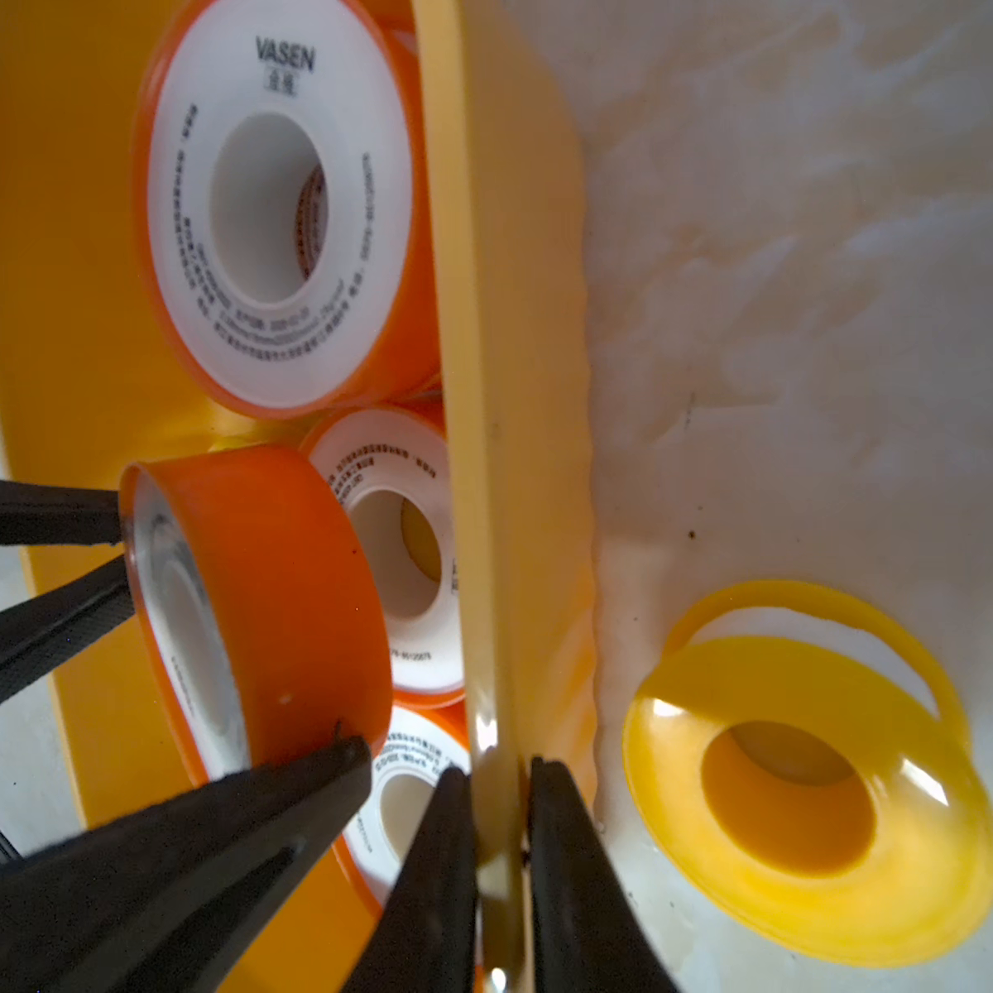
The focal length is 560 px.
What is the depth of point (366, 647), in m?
0.107
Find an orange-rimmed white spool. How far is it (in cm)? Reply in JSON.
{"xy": [281, 170], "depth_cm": 12.2}
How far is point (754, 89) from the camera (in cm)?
10.2
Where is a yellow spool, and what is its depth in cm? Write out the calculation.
Location: (849, 856)
Opposite edges: (743, 922), (910, 634)
Apparent size = √((910 - 743)² + (922 - 634)²) = 333 px
True size ≈ 6.0 cm
Distance from the camera = focal length · true size / apparent size = 560 · 6.0 / 333 = 10.1 cm
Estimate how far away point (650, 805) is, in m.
0.112
